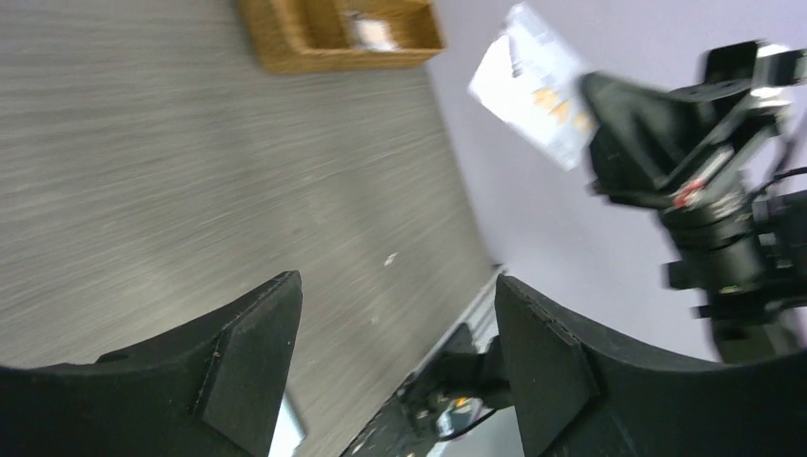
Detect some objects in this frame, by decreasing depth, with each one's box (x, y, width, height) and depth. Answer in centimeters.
white object: [354, 19, 46, 32]; 51.5 cm
brown wooden tray: [239, 0, 205, 73]; 42.4 cm
white object: [468, 4, 125, 166]; 22.6 cm

